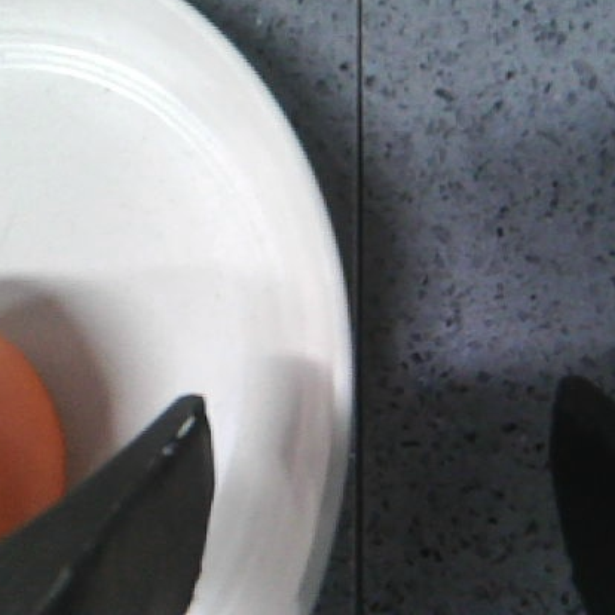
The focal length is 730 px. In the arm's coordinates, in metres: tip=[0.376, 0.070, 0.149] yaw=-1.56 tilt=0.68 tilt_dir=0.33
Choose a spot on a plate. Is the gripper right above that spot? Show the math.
Plate: pixel (128, 125)
Going straight down, the gripper lands at: (431, 443)
Error right in the picture ≈ -0.064 m
Error up in the picture ≈ 0.072 m
Picture right, in the arm's axes = (cos(yaw), sin(yaw)) = (cos(-1.56), sin(-1.56)) = (0.011, -1.000)
Picture up, in the arm's axes = (-sin(yaw), cos(yaw)) = (1.000, 0.011)
Move = error right · picture right + error up · picture up = -0.064 · (0.011, -1.000) + 0.072 · (1.000, 0.011) = (0.071, 0.065) m
Goal = tip + move = (0.376, 0.070) + (0.071, 0.065) = (0.447, 0.135) m
Length of the move = √(0.071² + 0.065²) = 0.096 m
Lined up (within 0.02 m)? 0.096 ≥ 0.02, so no
